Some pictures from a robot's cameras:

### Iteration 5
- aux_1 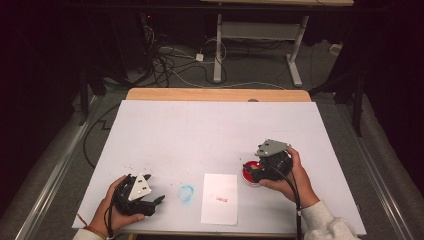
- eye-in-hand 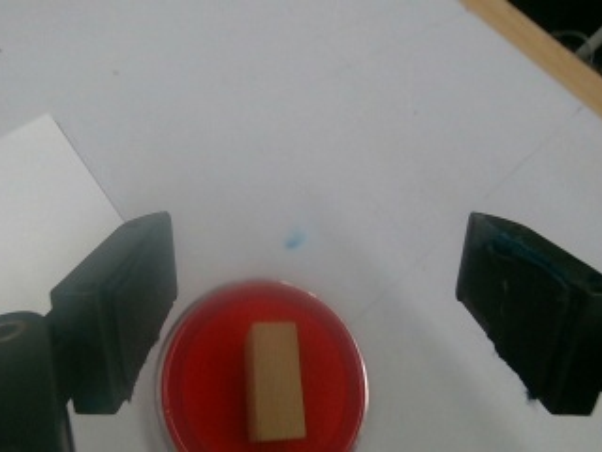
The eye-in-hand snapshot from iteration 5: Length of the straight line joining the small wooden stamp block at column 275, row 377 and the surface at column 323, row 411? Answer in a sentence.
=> A string stretched from the small wooden stamp block at column 275, row 377 to the surface at column 323, row 411 would measure 3.4 centimetres.

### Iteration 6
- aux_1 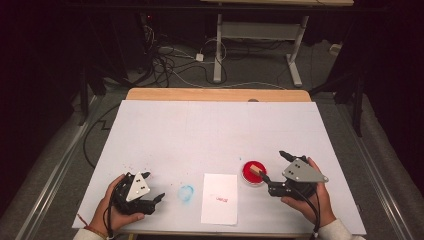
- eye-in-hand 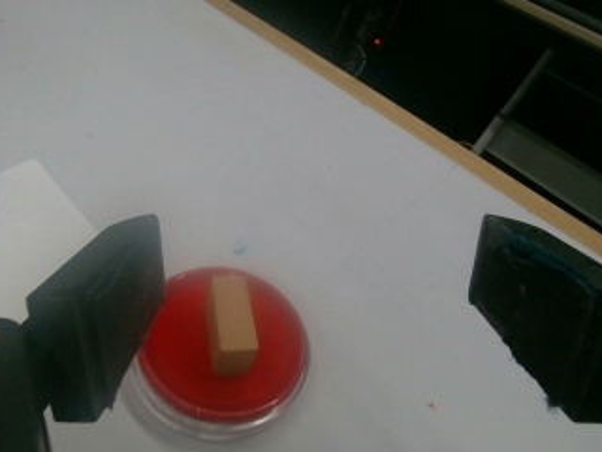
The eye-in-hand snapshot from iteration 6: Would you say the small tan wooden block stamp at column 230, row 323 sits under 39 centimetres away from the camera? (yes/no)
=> yes
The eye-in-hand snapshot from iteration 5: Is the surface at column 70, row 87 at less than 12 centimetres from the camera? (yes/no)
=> no
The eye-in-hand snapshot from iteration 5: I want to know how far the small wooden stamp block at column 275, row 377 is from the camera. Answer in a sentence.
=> The small wooden stamp block at column 275, row 377 has a depth from the camera of 12.8 centimetres.
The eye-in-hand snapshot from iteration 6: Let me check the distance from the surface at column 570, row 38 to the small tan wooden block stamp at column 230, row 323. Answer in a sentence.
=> The surface at column 570, row 38 and the small tan wooden block stamp at column 230, row 323 sit about 129.8 centimetres from each other.
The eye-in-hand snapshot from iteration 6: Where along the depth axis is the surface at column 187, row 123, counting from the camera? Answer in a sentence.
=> The surface at column 187, row 123 appears at a camera distance of 31.5 centimetres.
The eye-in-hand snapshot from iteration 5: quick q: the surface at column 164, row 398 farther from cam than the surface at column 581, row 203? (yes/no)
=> no
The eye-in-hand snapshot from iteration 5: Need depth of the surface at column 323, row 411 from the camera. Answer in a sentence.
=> From where the picture was taken, the surface at column 323, row 411 is about 15.0 centimetres away.
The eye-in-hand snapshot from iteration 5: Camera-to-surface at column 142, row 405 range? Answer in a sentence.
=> The surface at column 142, row 405 has a depth from the camera of 14.7 centimetres.
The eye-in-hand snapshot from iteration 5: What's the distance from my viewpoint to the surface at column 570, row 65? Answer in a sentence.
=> The depth of the surface at column 570, row 65 is 38.4 centimetres.
